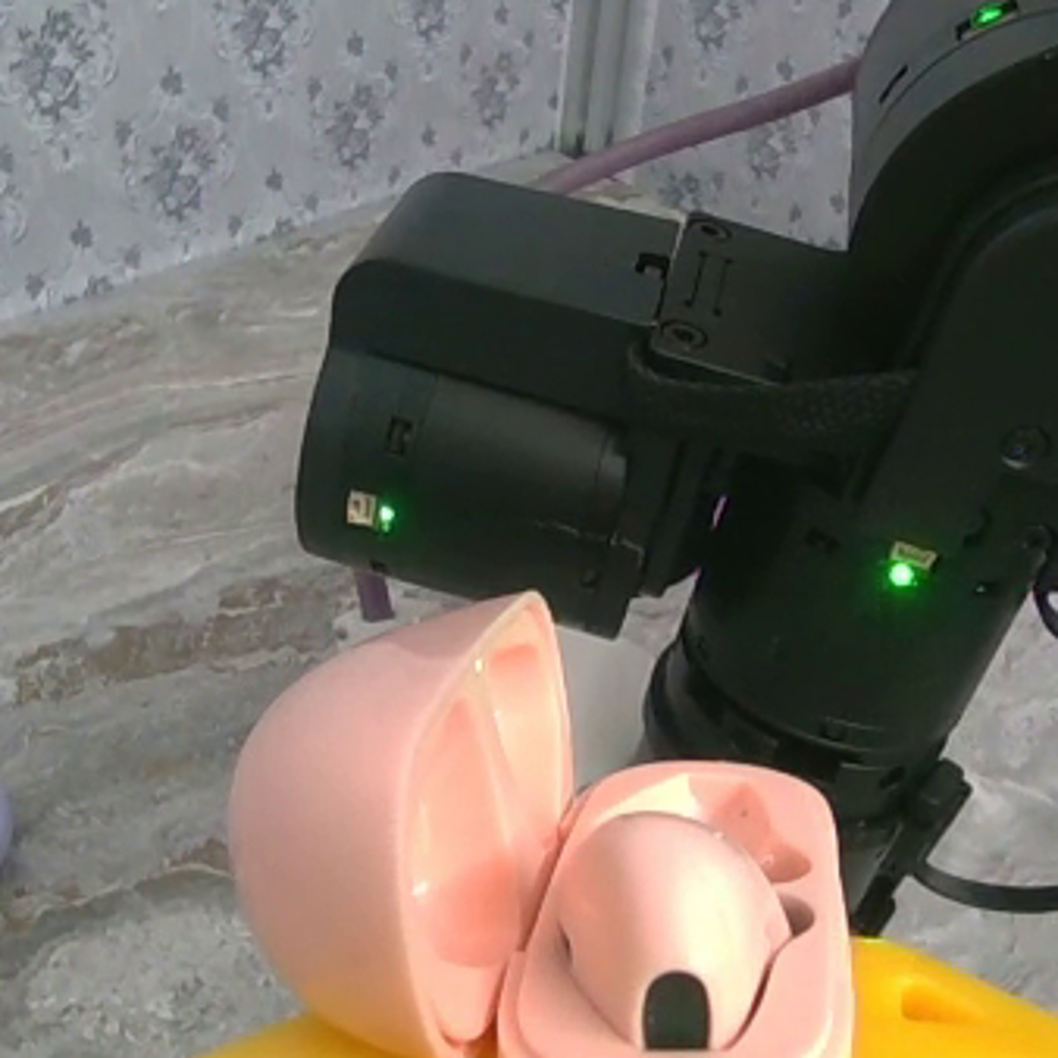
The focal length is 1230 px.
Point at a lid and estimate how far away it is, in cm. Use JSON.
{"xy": [405, 780], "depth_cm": 6.6}
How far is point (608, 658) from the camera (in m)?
0.438
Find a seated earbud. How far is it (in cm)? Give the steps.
Location: (671, 918)
Edges: (559, 881), (763, 978)
Apparent size = √((763 - 559)² + (978 - 881)²) = 226 px
Actual size ≈ 1.3 cm
Depth = focal length · actual size / apparent size = 1230 · 1.3 / 226 = 7.1 cm
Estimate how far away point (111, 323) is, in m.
0.574
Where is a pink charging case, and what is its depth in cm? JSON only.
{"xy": [433, 896], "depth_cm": 6.9}
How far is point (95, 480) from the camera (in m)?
0.487
